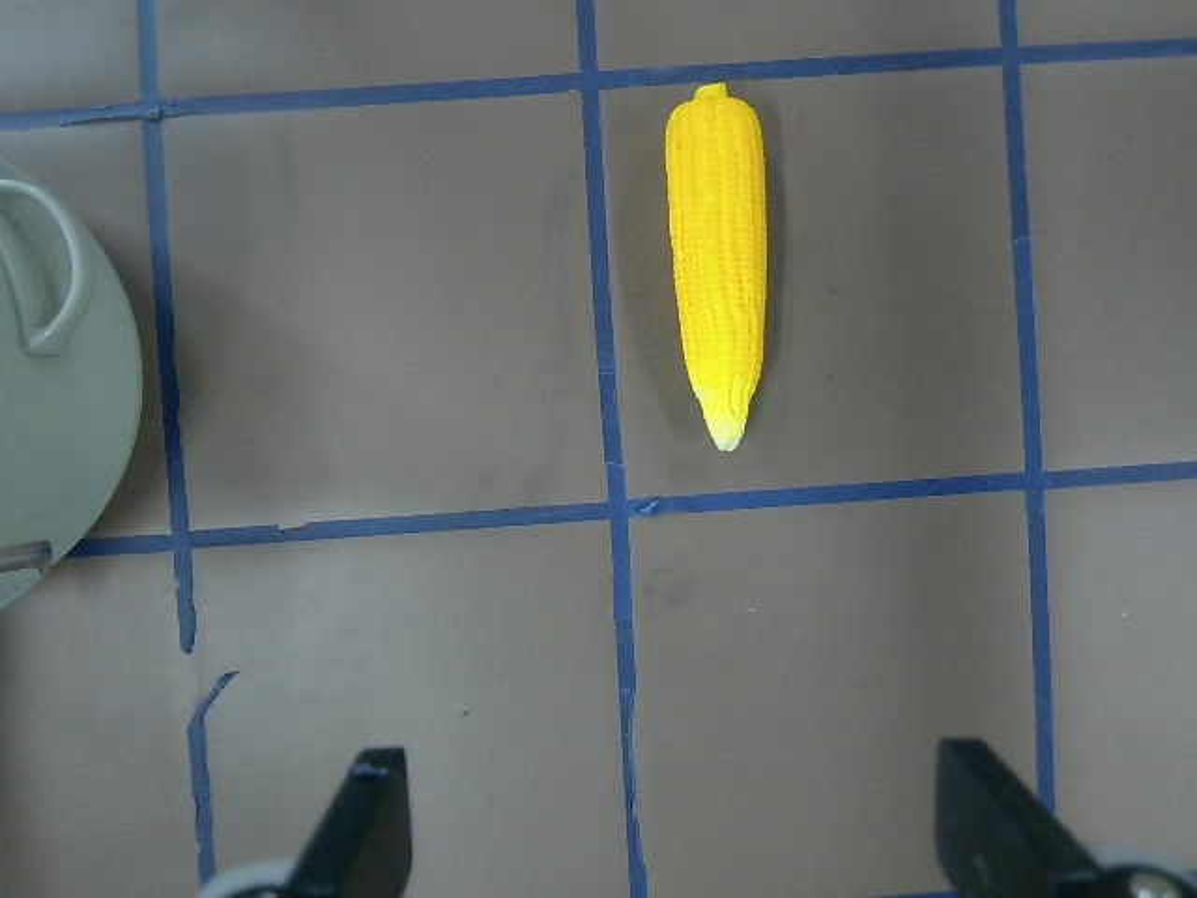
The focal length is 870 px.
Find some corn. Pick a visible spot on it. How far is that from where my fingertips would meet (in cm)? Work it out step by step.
Where the fingertips would meet: pixel (667, 764), depth ≈ 16.0 cm
Corn: pixel (713, 131), depth ≈ 43.8 cm
Ahead = object depth − fingertip depth = 43.8 − 16.0 = 27.8 cm
Right of the fingertips ≈ 4.5 cm
Down from the fingertips ≈ -21.9 cm
Distance = √(ahead² + right² + down²) = √(27.8² + 4.5² + (-21.9)²) = 35.7 cm
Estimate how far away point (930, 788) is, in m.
0.494
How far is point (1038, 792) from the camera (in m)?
0.496
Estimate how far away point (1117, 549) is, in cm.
49.2
